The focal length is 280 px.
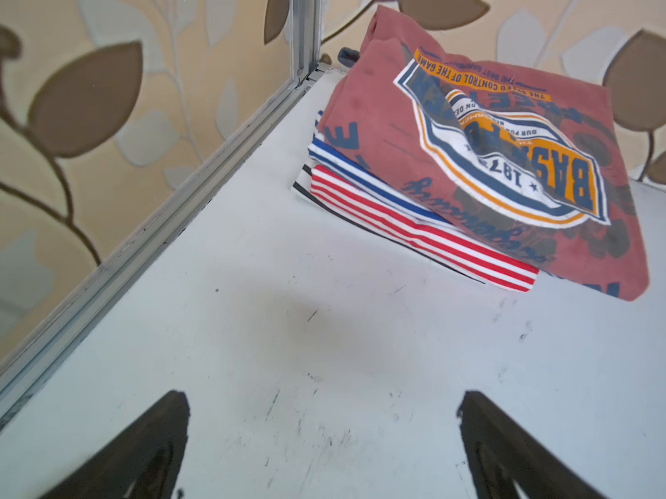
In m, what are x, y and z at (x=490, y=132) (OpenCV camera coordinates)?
(0.116, -0.081, 0.209)

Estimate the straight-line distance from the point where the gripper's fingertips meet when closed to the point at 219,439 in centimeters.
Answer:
14.2

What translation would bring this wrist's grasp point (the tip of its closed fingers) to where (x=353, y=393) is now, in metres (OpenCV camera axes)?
(0.018, 0.052, 0.118)

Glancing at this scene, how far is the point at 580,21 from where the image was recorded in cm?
32.2

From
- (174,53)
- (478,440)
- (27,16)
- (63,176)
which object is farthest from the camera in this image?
(174,53)

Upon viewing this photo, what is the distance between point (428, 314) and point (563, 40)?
0.353 meters

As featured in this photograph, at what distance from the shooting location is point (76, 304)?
0.820ft

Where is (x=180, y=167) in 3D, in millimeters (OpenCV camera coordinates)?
(-180, -91, 324)

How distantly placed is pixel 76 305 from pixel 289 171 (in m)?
0.236

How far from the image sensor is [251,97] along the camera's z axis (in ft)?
1.304

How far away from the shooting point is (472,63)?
280 mm

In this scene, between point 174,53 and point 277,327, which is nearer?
point 277,327

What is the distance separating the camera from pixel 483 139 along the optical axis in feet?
0.673

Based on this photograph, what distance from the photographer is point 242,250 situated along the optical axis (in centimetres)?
26.2

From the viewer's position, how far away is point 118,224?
0.894ft

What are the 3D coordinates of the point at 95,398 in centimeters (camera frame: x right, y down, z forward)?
(-16.9, 9.9, 19.3)

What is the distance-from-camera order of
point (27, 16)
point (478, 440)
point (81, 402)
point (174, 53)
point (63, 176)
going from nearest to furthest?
point (478, 440) < point (27, 16) < point (81, 402) < point (63, 176) < point (174, 53)

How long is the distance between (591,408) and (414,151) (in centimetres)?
24.0

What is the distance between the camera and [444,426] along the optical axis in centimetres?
21.3

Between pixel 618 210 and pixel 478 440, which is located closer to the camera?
pixel 478 440

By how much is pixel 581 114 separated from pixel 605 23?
0.495 feet

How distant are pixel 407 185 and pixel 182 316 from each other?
202 millimetres

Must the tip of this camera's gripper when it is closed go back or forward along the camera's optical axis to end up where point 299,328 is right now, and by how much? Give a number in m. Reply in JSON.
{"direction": "forward", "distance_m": 0.139}

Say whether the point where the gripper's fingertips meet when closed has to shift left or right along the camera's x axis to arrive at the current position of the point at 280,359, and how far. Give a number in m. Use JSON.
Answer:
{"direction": "left", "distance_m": 0.038}

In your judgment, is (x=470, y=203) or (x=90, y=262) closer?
(x=470, y=203)

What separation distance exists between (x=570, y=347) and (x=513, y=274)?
8.1 centimetres

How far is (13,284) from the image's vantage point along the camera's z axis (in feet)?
0.674
